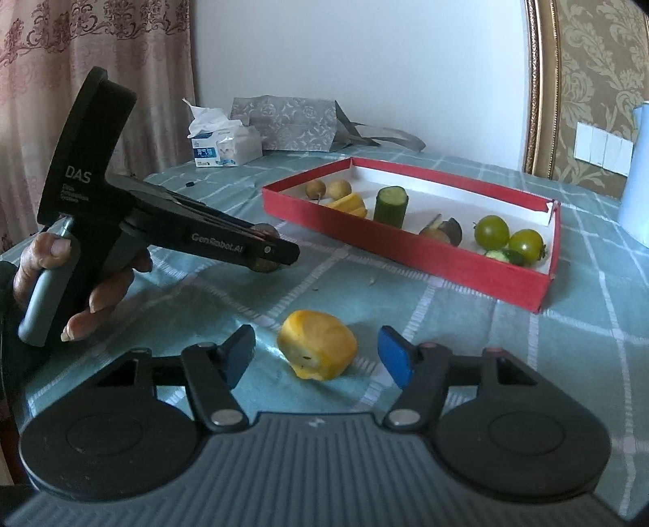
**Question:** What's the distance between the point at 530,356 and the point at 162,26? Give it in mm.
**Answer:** ~1445 mm

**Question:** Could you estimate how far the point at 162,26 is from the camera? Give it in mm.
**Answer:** ~848 mm

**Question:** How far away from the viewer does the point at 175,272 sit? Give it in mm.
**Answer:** ~264 mm

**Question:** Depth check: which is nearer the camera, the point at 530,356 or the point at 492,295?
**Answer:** The point at 530,356

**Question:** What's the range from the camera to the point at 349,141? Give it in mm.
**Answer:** ~663 mm

